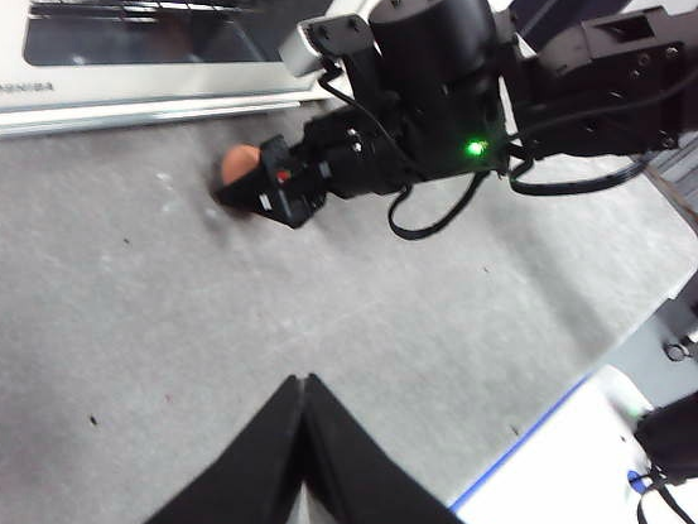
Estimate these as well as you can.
the toaster oven offset from fingertips along pointing direction (cm)	23.6
required lateral move for the toaster oven	left
Aim at the toaster oven image vertical direction	up
